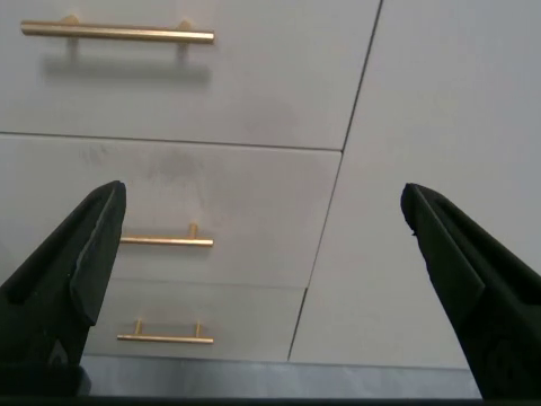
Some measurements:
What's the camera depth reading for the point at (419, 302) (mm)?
~542mm
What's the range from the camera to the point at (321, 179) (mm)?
~382mm
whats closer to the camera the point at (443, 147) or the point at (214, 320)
The point at (443, 147)
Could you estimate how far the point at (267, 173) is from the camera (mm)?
~372mm
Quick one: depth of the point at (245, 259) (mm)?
~457mm
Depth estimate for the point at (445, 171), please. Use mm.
~389mm
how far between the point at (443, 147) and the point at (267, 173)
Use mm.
~170mm
